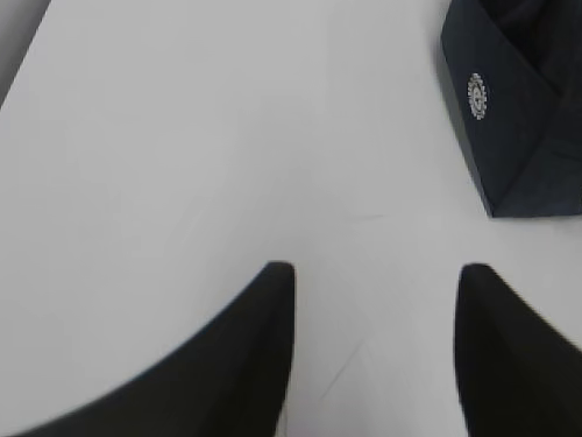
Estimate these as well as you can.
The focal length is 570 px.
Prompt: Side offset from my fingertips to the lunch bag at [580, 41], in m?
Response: right by 0.110 m

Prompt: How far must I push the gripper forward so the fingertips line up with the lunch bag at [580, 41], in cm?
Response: 20.3 cm

